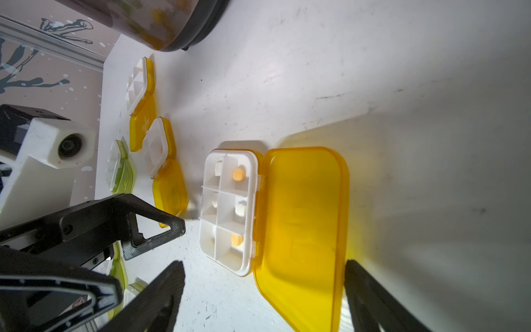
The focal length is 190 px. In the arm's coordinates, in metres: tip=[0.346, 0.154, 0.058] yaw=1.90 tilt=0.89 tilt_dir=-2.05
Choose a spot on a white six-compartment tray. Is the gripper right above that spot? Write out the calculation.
White six-compartment tray: pixel (226, 206)
Where the gripper would land: (302, 252)
Offset right in the picture ≈ -0.068 m
Offset up in the picture ≈ 0.024 m
Picture right, in the arm's axes = (cos(yaw), sin(yaw)) = (cos(1.90), sin(1.90)) = (-0.323, 0.946)
Picture up, in the arm's axes = (-sin(yaw), cos(yaw)) = (-0.946, -0.323)
Move = offset right × picture right + offset up × picture up = -0.068 × (-0.323, 0.946) + 0.024 × (-0.946, -0.323) = (-0.001, -0.072) m
Goal = tip + move = (0.346, 0.154) + (-0.001, -0.072) = (0.345, 0.082) m
Length of the move = √((-0.001)² + (-0.072)²) = 0.072 m
Lined up (within 0.02 m)? 0.072 ≥ 0.02, so no
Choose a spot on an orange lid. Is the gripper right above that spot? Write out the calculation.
Orange lid: pixel (301, 215)
Where the gripper would land: (302, 252)
Offset right in the picture ≈ 0.001 m
Offset up in the picture ≈ 0.022 m
Picture right, in the arm's axes = (cos(yaw), sin(yaw)) = (cos(1.90), sin(1.90)) = (-0.323, 0.946)
Picture up, in the arm's axes = (-sin(yaw), cos(yaw)) = (-0.946, -0.323)
Move = offset right × picture right + offset up × picture up = 0.001 × (-0.323, 0.946) + 0.022 × (-0.946, -0.323) = (-0.021, -0.006) m
Goal = tip + move = (0.346, 0.154) + (-0.021, -0.006) = (0.325, 0.148) m
Length of the move = √((-0.021)² + (-0.006)²) = 0.022 m
Lined up (within 0.02 m)? 0.022 ≥ 0.02, so no
